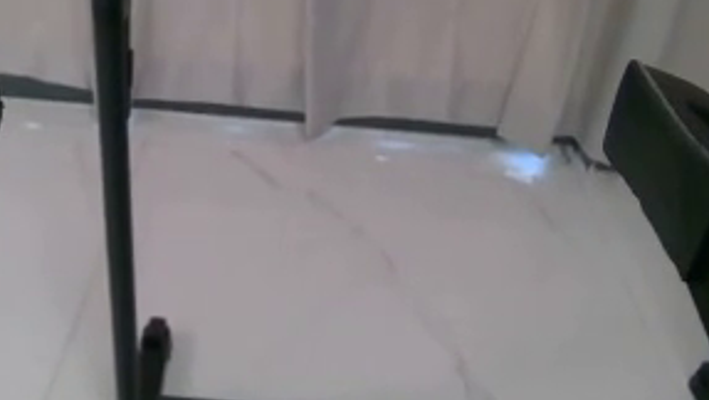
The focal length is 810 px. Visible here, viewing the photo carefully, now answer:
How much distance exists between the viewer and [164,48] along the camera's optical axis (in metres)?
1.497

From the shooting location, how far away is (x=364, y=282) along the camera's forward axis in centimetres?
122.4

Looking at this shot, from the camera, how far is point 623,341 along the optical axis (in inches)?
47.16

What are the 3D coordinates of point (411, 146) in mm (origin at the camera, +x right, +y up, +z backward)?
(104, 102, -1543)

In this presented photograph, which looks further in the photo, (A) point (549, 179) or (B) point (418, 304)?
(A) point (549, 179)

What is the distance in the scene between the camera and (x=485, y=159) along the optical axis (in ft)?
5.067

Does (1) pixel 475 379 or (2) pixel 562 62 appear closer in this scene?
(1) pixel 475 379

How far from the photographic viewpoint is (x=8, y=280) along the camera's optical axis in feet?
3.651

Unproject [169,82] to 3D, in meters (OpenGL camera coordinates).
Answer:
(-0.359, 0.228, -1.524)

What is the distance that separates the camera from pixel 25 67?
1500 millimetres

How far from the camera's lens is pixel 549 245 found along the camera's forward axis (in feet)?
4.459

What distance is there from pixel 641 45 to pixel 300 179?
24.34 inches

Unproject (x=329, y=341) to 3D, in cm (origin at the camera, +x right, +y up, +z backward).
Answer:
(-3.6, -18.9, -111.5)

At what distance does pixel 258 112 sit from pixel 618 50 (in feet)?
2.150

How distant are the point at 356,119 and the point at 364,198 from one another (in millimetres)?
234

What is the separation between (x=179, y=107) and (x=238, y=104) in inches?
4.61

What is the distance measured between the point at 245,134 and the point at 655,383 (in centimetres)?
78.9

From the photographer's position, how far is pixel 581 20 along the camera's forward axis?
1452mm

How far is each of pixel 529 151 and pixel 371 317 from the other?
564 millimetres

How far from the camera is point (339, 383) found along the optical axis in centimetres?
105.7
